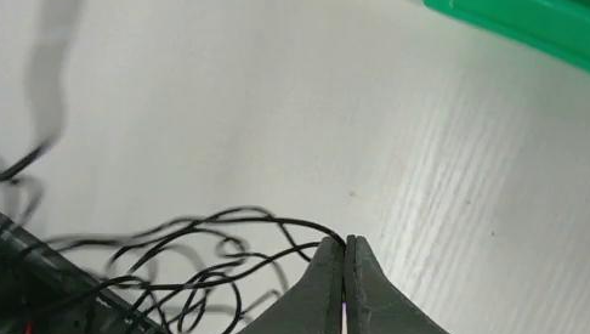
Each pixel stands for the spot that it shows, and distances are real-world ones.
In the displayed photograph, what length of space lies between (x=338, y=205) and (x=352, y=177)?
2.0 centimetres

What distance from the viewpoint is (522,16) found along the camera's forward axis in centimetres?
22.3

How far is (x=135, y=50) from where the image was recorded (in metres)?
0.419

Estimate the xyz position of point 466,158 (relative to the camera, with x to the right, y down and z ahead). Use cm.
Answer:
(9.2, -0.5, 27.2)

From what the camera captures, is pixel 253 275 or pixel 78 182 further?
pixel 78 182

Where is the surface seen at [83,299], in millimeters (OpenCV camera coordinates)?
(-171, 109, 444)

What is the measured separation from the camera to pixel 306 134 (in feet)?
1.084

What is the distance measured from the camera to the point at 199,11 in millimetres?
382

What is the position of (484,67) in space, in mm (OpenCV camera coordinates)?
(100, -52, 268)

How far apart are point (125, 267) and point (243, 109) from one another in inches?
6.52

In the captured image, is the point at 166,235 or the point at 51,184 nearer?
the point at 166,235

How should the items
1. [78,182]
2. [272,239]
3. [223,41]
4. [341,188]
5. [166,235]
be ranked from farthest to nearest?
1. [78,182]
2. [166,235]
3. [223,41]
4. [272,239]
5. [341,188]

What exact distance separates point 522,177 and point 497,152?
0.061ft

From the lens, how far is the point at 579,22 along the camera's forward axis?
0.204 m

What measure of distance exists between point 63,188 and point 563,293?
0.400 meters

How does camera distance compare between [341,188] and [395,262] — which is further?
[341,188]

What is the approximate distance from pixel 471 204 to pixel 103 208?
0.978ft

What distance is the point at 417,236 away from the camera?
0.943ft

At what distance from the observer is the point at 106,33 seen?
0.438 metres

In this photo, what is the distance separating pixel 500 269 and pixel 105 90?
1.091ft

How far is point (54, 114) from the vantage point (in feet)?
1.560

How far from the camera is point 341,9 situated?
0.318m

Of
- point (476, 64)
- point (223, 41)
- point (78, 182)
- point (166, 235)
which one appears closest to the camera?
point (476, 64)
